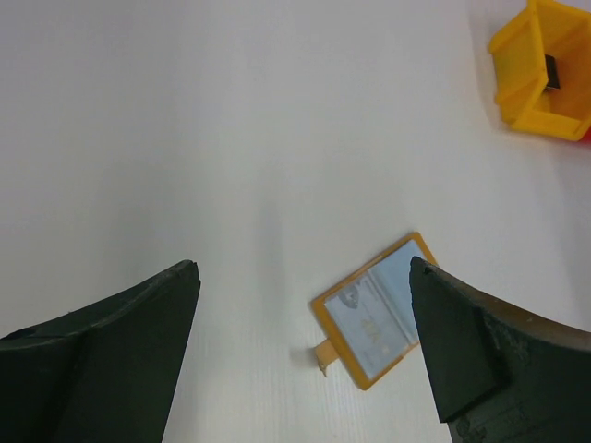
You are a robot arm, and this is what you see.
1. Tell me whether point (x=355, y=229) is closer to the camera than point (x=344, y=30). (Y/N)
Y
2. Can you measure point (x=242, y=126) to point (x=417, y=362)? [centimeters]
About 32.0 cm
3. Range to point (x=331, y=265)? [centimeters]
About 38.7 cm
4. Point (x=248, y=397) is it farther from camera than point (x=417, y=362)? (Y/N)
N
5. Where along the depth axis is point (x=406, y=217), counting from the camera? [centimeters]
About 42.9 cm
